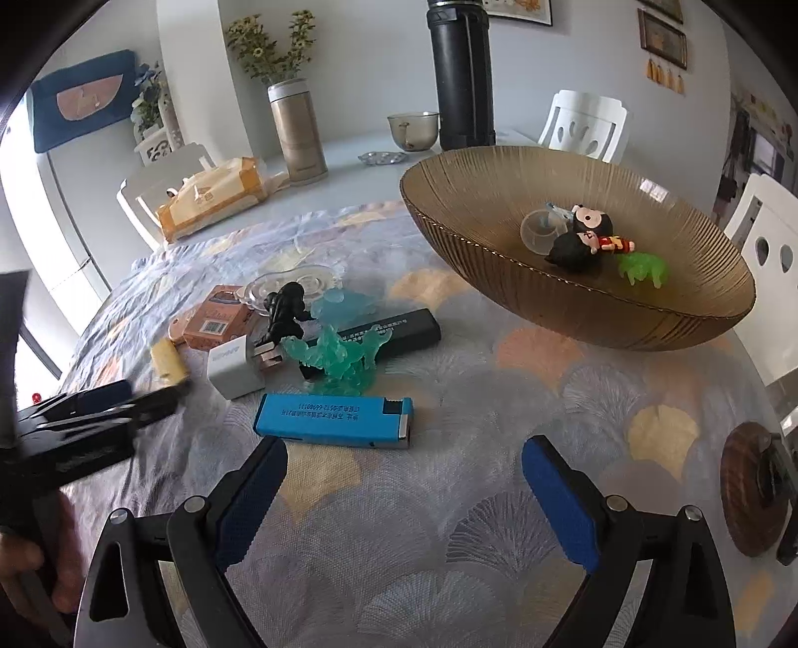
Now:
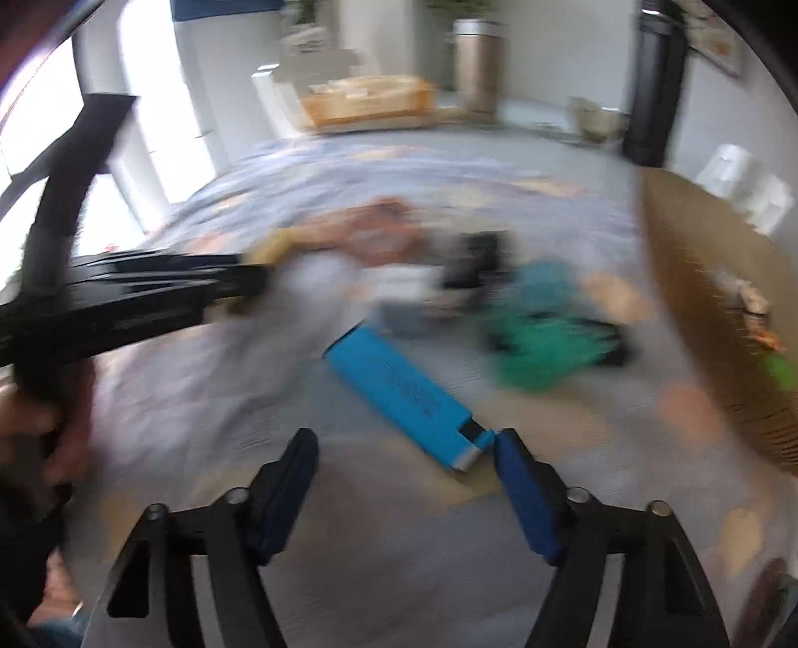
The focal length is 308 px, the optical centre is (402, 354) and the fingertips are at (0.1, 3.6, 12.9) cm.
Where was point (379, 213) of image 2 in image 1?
[213, 303]
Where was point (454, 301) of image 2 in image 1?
[269, 354]
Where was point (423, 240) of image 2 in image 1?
[250, 311]
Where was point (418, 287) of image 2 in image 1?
[238, 354]
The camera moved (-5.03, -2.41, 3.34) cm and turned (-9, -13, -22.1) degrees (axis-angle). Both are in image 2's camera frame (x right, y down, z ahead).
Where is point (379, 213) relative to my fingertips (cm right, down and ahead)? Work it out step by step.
Match in image 1: (213, 303)
Lens distortion: too large to triangulate
Depth ≈ 18.0 cm
Right of the camera ≈ -1.4 cm
Down from the camera ≈ -8.9 cm
From the fingertips = (right, down, depth) - fingertips = (-1.4, -8.9, 18.0) - (0.1, 3.6, 12.9) = (-1.5, -12.5, 5.1) cm
Would closing now pinch that exact spot? no
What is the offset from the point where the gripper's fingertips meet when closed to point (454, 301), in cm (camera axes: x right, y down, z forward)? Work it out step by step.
Match in image 1: (269, 354)
Lens distortion: too large to triangulate
Depth ≈ 15.3 cm
Right of the camera = (x - centre x) * depth / focal length = (454 - 402) * 15.3 / 308 = 2.6 cm
Down from the camera = (y - centre y) * depth / focal length = (301 - 354) * 15.3 / 308 = -2.6 cm
From the fingertips = (right, down, depth) - fingertips = (2.6, -2.6, 15.3) - (0.1, 3.6, 12.9) = (2.5, -6.2, 2.4) cm
Would closing now pinch that exact spot? no
